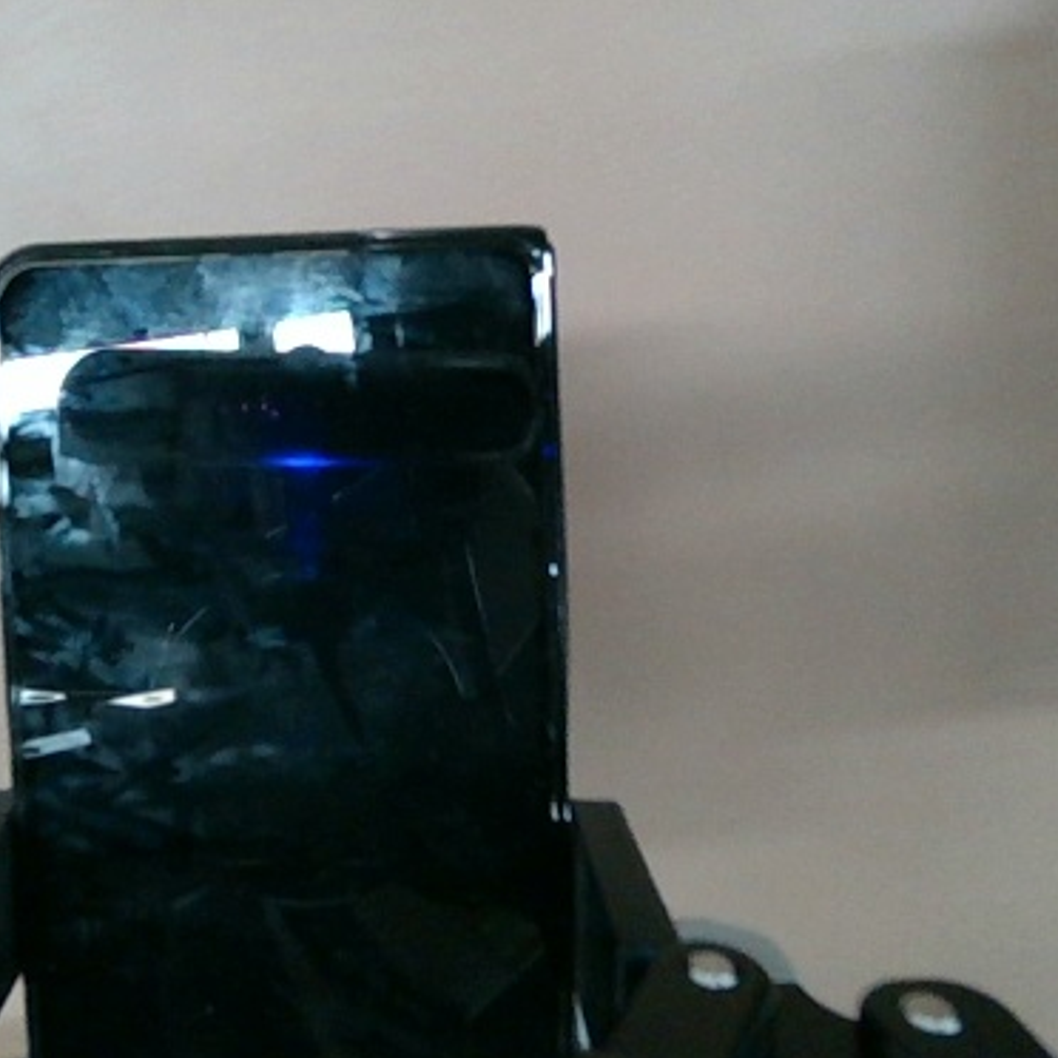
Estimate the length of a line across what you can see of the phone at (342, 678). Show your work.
True span ≈ 7.4 cm
Endpoints: (9, 692), (563, 670)
Span in pixels = sqrt((563 - 9)^2 + (692 - 670)^2) = 554 px
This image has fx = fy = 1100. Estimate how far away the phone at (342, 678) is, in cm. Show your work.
Depth = focal length * true span / span in pixels = 1100 * 7.4 / 554 = 14.7 cm
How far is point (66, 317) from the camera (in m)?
0.145
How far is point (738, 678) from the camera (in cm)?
35.8
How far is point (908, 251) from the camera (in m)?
0.338
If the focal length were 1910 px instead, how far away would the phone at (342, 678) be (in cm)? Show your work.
Depth = focal length * true span / span in pixels = 1910 * 7.4 / 554 = 25.5 cm
